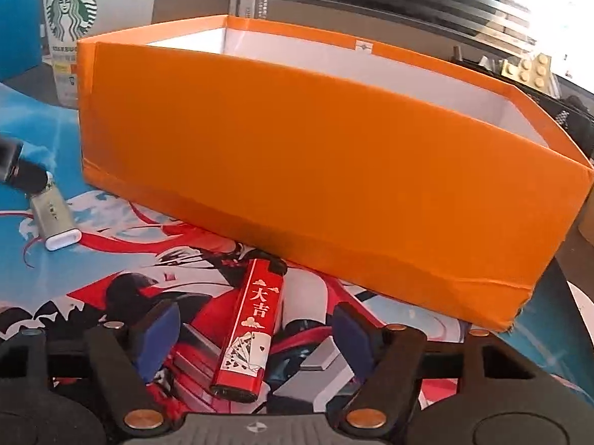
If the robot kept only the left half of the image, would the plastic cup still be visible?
Yes.
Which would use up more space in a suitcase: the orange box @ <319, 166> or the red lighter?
The orange box.
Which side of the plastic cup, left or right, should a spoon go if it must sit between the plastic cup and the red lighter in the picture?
Right.
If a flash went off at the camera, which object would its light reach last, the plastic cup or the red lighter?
The plastic cup.
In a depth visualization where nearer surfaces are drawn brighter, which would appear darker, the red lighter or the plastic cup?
The plastic cup.
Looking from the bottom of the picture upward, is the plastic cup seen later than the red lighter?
Yes.
